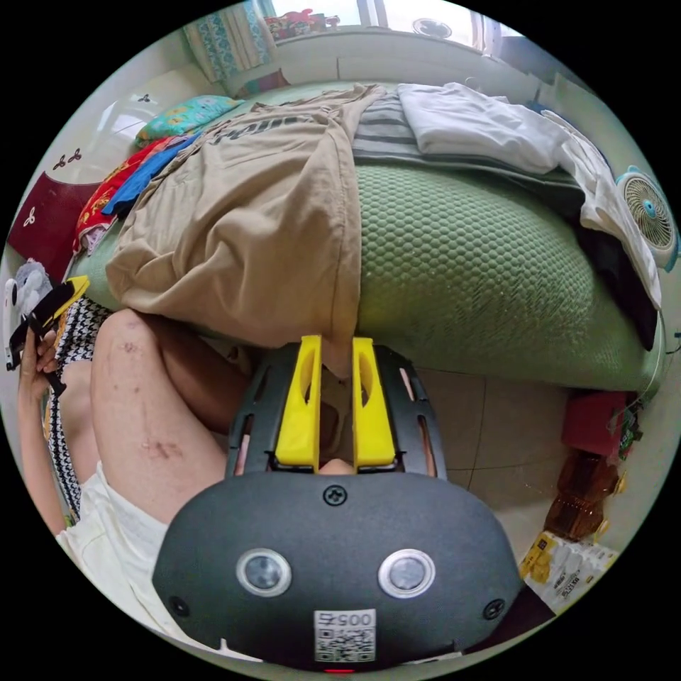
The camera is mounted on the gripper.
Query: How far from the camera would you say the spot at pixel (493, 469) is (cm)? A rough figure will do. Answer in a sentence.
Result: The depth of the spot at pixel (493, 469) is 45 cm.
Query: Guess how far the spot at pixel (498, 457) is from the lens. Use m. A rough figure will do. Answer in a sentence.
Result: Along the camera's viewing axis, the spot at pixel (498, 457) is 0.46 m out.
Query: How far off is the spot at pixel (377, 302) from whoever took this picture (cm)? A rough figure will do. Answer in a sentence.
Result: The z-distance from the camera to the spot at pixel (377, 302) is 14 cm.
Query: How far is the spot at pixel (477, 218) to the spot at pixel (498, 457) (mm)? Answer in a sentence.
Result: The straight-line distance between the spot at pixel (477, 218) and the spot at pixel (498, 457) is 701 mm.
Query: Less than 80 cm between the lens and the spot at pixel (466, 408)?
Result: Yes
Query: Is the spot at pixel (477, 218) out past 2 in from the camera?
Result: Yes
